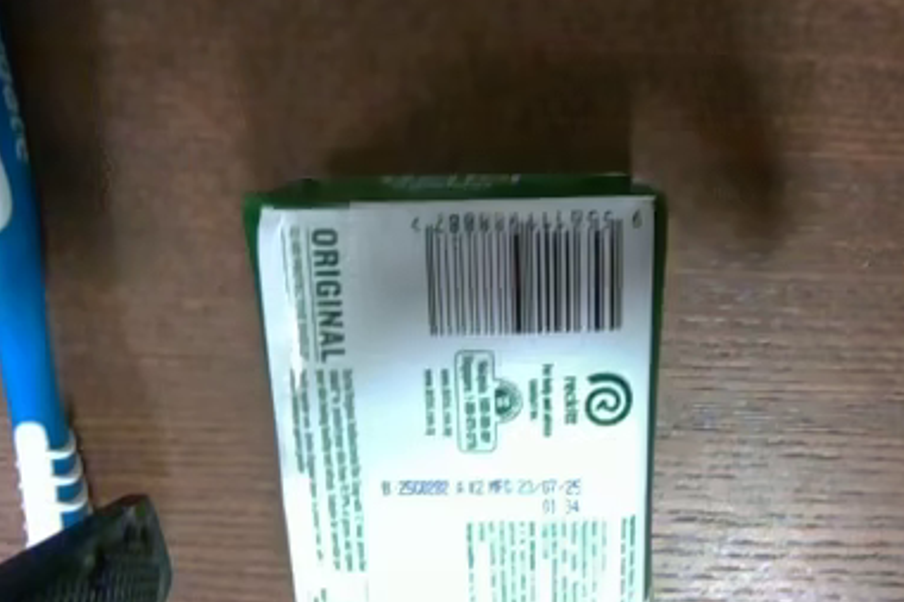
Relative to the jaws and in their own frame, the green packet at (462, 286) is 0.009m to the left, 0.025m up and 0.020m forward.
